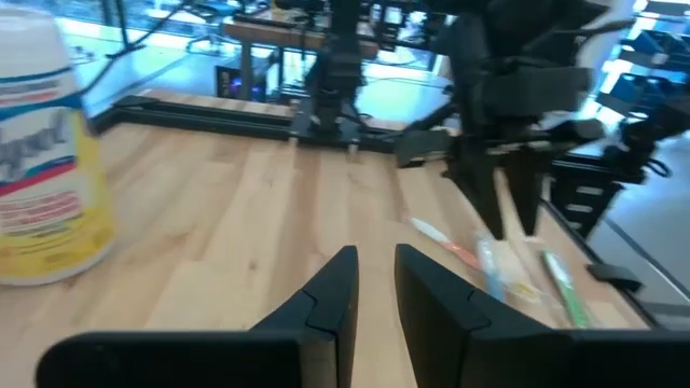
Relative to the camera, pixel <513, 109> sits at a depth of 27.0 cm.
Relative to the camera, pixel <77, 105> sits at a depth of 27.5 cm.
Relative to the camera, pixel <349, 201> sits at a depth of 49.4 cm.
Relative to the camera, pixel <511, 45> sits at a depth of 29.6 cm.
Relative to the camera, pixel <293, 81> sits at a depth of 294.5 cm.
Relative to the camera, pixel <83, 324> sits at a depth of 28.0 cm.
